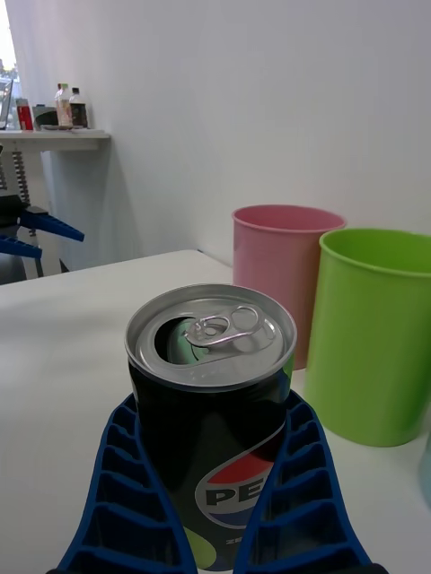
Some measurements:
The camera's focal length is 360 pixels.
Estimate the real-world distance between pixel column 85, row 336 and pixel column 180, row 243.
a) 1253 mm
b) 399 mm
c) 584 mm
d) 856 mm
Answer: c
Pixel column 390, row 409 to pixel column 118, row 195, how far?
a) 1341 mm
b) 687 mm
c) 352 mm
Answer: a
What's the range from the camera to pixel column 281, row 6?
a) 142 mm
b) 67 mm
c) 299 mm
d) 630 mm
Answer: d
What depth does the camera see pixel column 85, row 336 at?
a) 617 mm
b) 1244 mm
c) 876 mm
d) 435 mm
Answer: a
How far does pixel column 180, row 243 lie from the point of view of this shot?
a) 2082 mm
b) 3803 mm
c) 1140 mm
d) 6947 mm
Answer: c
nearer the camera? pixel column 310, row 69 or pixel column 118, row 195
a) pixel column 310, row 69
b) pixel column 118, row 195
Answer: a
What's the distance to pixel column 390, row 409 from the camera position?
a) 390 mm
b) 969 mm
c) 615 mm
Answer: a
